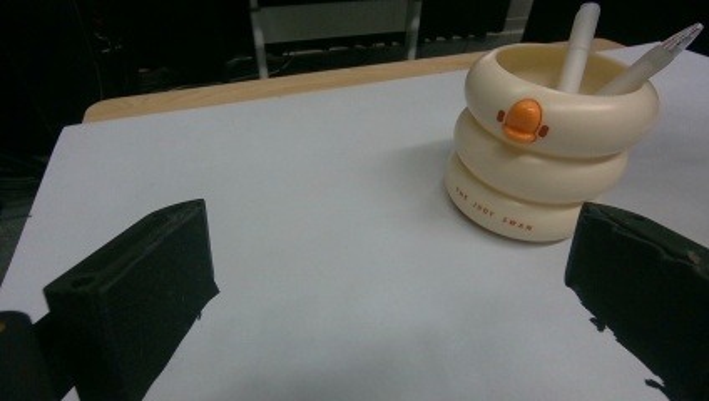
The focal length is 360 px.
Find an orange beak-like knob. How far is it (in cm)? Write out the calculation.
Position in the image: (522, 121)
Edge pixels: (516, 141), (529, 99)
Span in the image = √((529 - 516)² + (141 - 99)²) = 44 px
Actual span ≈ 2.1 cm
Distance from the camera = focal length × actual span / span in the image = 360 × 2.1 / 44 = 17.2 cm
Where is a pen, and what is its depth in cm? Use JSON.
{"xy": [657, 57], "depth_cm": 18.0}
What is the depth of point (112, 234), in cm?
23.2
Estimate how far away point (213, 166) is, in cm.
29.0
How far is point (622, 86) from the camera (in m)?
0.191
